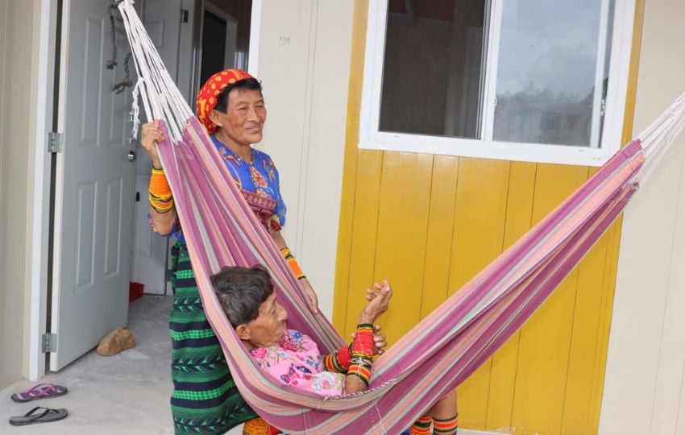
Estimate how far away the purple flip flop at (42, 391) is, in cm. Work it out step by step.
Edges: (10, 397), (67, 387)
Physical span ≈ 24.4 cm
Span in the image = √((67 - 10)² + (397 - 387)²) = 58 px
Focal length ≈ 670 px
Depth = focal length · physical span / span in the image = 670 · 24.4 / 58 = 281.9 cm
